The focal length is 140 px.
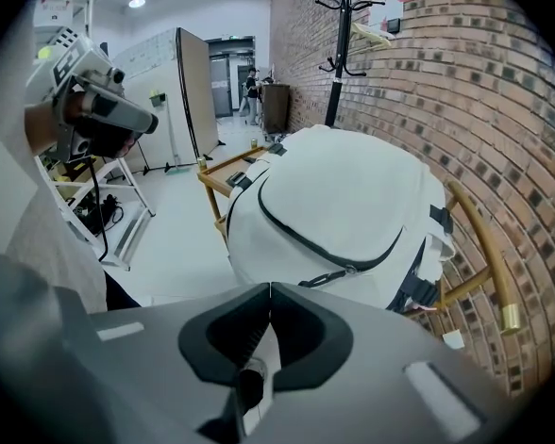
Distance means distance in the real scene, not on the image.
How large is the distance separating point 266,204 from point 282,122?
2.720m

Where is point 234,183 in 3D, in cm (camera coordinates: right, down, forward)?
(-9.1, -8.2, 28.8)

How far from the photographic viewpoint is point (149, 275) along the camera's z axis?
74.7 cm

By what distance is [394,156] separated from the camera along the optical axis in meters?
0.214

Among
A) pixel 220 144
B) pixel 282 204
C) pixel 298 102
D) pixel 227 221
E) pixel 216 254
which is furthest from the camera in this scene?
pixel 220 144

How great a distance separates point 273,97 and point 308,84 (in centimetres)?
83.6

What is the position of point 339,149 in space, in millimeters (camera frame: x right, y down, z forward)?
(124, -143, 250)

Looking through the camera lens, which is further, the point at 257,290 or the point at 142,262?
the point at 142,262

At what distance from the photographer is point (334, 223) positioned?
19.0 cm

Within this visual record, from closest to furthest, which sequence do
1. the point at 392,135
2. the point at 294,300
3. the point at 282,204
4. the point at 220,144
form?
the point at 294,300, the point at 282,204, the point at 392,135, the point at 220,144

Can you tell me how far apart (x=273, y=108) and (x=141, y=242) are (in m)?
2.664

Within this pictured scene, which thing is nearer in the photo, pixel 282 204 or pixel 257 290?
pixel 257 290

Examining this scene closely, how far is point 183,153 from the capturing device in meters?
1.626

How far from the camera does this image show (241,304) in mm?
76

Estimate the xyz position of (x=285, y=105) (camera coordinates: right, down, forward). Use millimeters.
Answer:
(155, -2028, 2027)

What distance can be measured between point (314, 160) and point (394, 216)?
16.6cm

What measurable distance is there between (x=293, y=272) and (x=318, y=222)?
3.49 inches

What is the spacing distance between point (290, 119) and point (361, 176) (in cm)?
268.5

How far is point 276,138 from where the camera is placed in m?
2.053

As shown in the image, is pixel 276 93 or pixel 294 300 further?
pixel 276 93

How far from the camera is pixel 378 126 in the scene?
0.636m

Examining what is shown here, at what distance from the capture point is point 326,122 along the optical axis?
62.4cm

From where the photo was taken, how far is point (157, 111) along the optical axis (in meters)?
1.132
